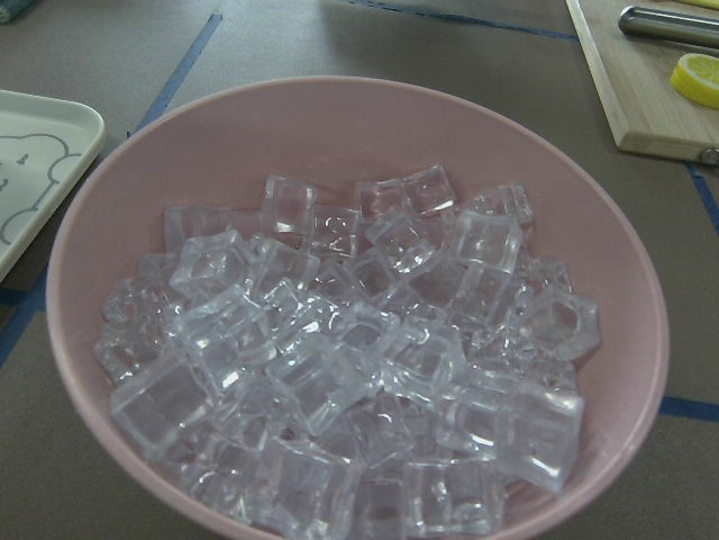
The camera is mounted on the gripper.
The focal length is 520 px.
- the depth at point <475, 371>? Use mm. A rough figure will do. Say it as you would aloud.
- One hundred eighty-eight millimetres
- the depth at point <98, 390>? Use mm. A rough figure will do. Say it as you would aloud.
- One hundred forty-six millimetres
- the depth at point <438, 72>? Use mm. A rough figure will do. Say it as you would aloud.
- Four hundred forty-four millimetres
